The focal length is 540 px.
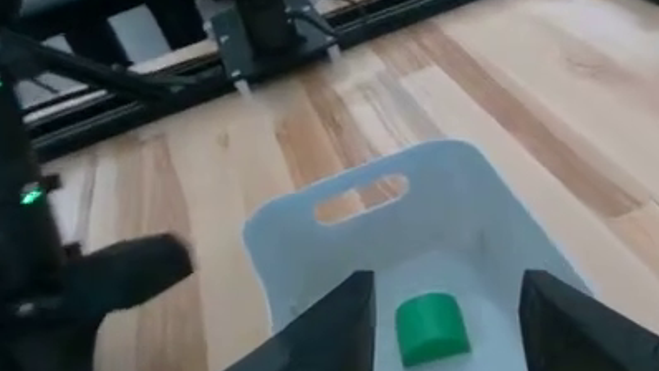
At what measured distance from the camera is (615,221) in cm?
32.0

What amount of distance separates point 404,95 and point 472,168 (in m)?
0.228

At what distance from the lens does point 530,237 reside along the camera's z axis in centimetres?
25.1

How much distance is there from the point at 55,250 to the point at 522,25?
1.558ft

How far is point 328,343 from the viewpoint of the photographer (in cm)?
7.3

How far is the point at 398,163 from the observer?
0.308m

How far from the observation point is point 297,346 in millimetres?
72

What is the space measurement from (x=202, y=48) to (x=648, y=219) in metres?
0.586

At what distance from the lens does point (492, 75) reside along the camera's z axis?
491 mm

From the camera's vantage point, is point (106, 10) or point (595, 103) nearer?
point (595, 103)

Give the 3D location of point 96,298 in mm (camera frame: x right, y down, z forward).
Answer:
(-111, 55, 272)

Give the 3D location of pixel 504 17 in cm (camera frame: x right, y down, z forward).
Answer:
(19.3, -18.5, 57.4)

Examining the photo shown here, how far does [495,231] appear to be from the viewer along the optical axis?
29.2cm

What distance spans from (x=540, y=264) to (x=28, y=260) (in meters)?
0.251

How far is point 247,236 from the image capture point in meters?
0.294

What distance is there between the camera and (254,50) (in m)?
0.615

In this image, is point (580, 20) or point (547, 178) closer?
point (547, 178)

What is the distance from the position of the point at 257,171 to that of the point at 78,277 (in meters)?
0.221

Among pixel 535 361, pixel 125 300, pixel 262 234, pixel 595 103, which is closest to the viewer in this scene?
pixel 535 361

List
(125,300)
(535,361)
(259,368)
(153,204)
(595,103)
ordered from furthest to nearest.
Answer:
(153,204), (595,103), (125,300), (535,361), (259,368)

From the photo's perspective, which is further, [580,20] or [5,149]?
[580,20]

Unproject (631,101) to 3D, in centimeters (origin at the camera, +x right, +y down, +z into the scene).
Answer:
(24.3, -6.8, 40.4)

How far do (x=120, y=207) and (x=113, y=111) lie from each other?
16.0 centimetres
